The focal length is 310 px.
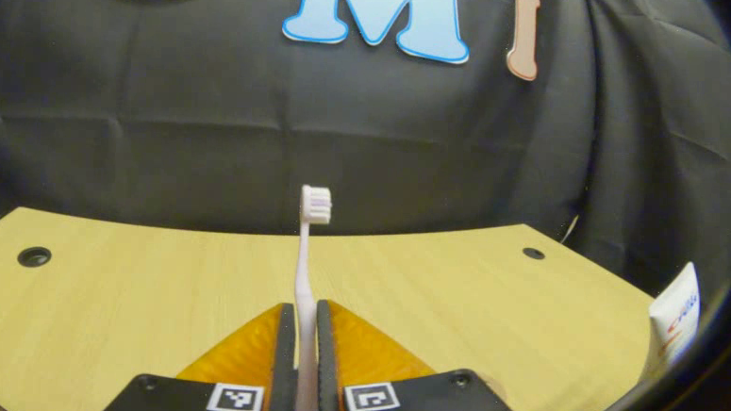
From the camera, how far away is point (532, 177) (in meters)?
0.762

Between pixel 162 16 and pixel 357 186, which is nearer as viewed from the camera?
pixel 162 16

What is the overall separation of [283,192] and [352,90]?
28.1 centimetres

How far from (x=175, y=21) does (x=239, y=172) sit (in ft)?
1.254

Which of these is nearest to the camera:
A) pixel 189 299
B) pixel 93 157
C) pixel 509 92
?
pixel 189 299

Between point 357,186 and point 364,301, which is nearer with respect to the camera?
point 364,301

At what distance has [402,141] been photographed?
65.9 centimetres

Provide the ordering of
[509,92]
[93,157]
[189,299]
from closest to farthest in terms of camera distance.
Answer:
[189,299] → [93,157] → [509,92]

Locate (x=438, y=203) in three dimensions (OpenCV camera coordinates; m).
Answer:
(0.192, -0.003, 0.778)

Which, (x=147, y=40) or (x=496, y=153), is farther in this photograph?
(x=496, y=153)

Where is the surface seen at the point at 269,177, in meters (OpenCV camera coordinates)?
(-0.196, -0.063, 0.593)

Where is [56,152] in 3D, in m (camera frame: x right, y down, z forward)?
(-0.655, -0.105, 0.381)

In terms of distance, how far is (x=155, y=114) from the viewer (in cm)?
45.0

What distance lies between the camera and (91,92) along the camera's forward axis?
0.368m

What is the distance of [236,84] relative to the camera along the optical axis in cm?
48.9

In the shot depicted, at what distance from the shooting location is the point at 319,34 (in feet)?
1.640

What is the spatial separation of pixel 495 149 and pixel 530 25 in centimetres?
42.4

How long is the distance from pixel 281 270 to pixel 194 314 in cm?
15.8

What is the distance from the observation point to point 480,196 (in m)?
0.825

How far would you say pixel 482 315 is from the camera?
0.373m

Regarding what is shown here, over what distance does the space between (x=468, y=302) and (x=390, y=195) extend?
37.1 cm

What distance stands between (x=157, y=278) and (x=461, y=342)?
400mm

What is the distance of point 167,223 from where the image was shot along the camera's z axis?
55.9 cm
